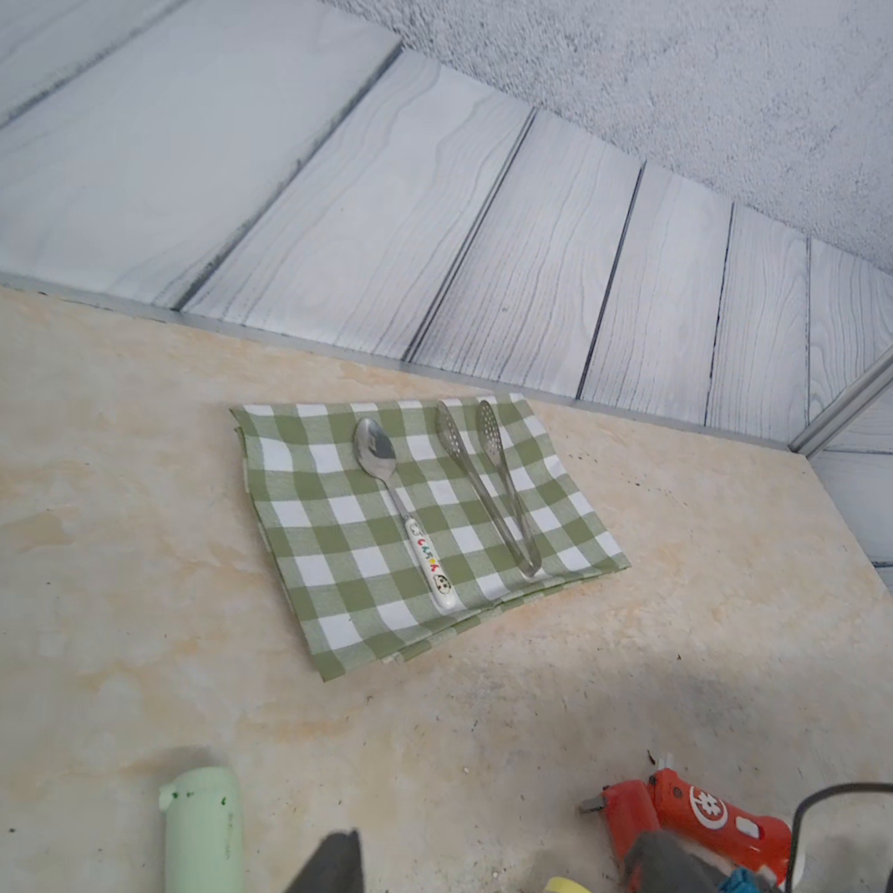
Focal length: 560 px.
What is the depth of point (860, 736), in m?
0.572
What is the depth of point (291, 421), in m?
0.460
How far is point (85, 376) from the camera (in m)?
0.431
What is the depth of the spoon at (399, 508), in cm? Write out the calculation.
Real size ≈ 17.5 cm
Endpoints: (361, 420), (443, 611)
Apparent size = √((443 - 361)² + (611 - 420)²) = 208 px
Depth = focal length × real size / apparent size = 560 × 17.5 / 208 = 47.1 cm
